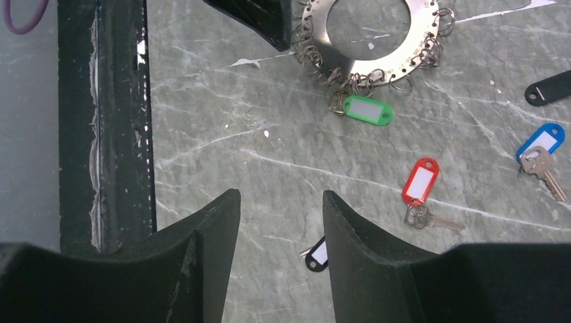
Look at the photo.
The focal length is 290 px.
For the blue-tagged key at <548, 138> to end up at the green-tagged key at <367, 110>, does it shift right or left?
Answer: Left.
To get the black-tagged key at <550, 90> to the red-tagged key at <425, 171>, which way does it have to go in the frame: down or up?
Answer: Down.
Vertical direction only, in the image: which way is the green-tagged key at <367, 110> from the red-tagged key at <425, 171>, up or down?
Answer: Up.
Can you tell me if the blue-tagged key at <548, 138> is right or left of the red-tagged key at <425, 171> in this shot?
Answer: Right.
